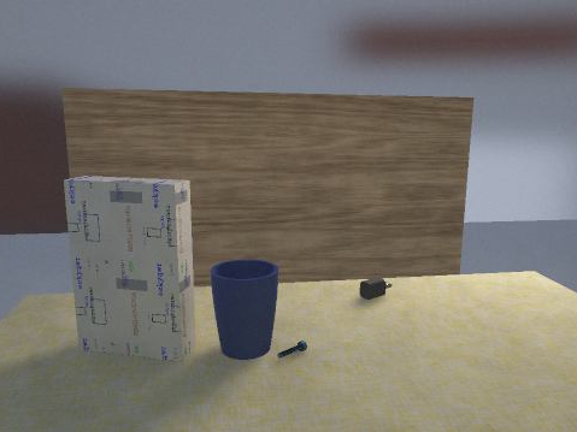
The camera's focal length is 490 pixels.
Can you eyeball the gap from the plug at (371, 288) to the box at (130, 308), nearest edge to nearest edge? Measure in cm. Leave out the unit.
26.6

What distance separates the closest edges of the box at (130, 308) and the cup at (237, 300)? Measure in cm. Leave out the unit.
2.1

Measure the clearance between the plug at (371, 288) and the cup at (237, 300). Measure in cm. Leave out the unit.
18.8

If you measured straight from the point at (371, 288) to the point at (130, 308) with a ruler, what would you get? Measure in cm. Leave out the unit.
33.9

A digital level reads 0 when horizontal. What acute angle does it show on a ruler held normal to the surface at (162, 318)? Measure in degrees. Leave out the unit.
0

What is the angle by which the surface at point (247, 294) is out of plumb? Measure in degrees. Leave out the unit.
3

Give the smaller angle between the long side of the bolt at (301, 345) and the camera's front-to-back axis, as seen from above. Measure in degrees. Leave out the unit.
49

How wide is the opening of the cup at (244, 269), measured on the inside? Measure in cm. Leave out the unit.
6.8

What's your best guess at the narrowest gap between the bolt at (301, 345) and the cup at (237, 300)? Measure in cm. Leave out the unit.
1.7

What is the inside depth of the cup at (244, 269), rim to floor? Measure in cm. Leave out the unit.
9.1

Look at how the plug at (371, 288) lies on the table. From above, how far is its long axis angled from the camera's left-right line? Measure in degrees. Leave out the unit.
35

